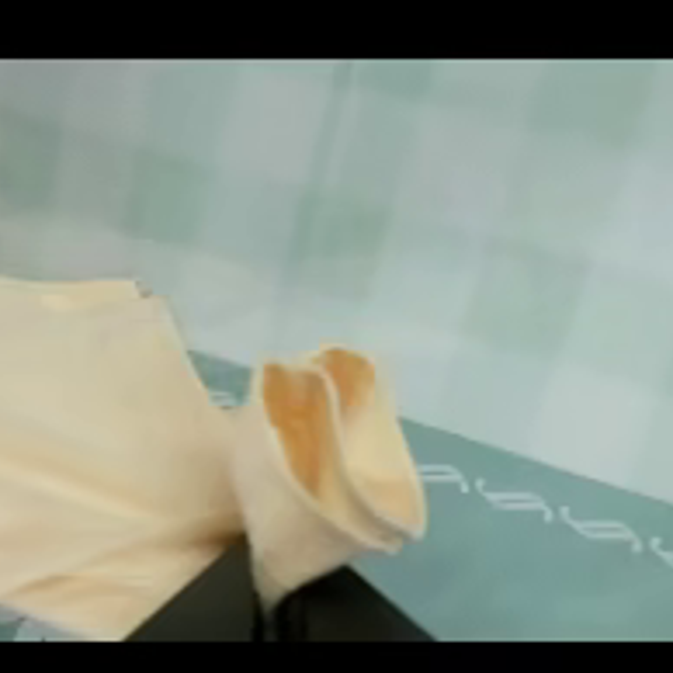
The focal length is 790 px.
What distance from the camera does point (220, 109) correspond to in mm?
357

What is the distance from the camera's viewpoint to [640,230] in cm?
32.8

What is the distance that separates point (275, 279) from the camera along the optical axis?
363 mm

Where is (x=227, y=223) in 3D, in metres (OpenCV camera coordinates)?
(-0.050, -0.051, 0.364)

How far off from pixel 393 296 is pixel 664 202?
11.0cm

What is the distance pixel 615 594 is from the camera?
0.354 metres

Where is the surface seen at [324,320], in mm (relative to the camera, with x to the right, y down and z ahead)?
(-6, -7, 362)

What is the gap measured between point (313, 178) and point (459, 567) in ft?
0.618

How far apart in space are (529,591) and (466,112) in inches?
8.30

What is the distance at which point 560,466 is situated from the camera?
351 millimetres

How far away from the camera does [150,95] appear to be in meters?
0.363

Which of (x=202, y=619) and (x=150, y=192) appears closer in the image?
(x=202, y=619)

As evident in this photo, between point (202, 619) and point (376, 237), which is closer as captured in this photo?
point (202, 619)

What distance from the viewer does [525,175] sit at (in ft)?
1.099

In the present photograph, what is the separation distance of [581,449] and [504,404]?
0.121ft

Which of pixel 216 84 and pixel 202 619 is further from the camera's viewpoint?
pixel 216 84

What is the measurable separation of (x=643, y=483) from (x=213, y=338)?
0.200 metres

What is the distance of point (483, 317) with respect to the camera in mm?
346

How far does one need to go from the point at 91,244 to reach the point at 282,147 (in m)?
0.105

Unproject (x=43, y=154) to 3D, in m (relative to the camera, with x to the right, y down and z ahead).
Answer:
(-0.140, -0.087, 0.378)

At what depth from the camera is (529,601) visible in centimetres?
36.2
